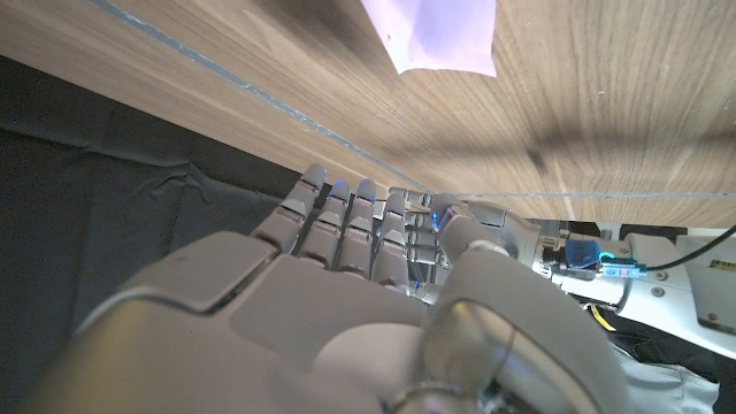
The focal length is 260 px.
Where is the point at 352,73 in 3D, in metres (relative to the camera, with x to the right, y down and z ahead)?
(-0.018, -0.119, 0.229)

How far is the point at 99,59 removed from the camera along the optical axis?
0.935ft

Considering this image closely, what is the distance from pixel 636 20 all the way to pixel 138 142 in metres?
0.588

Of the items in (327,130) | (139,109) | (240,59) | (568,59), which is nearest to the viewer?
(568,59)

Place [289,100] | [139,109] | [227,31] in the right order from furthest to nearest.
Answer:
[139,109] > [289,100] > [227,31]

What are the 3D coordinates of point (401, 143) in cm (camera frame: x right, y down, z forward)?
(4.1, -9.4, 35.6)

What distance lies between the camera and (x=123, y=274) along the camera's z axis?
0.396 meters

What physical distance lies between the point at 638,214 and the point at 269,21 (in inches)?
26.63

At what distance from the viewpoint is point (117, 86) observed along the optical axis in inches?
13.70

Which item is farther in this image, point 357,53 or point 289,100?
point 289,100

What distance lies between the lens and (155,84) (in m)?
0.321

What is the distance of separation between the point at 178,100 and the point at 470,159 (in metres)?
0.415

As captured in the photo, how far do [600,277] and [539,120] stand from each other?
0.475 feet

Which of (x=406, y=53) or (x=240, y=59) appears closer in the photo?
(x=406, y=53)

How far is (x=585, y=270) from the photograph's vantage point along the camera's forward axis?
22.8 cm

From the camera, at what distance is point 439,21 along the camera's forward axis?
163 mm

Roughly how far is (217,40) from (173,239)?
0.351 metres

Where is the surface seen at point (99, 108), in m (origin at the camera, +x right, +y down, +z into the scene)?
(-0.406, -0.148, 0.380)

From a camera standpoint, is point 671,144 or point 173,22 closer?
point 173,22

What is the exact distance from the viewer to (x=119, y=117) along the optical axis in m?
0.395

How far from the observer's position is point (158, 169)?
428 mm

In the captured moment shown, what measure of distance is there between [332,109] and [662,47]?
10.46 inches

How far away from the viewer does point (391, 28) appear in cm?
17.5
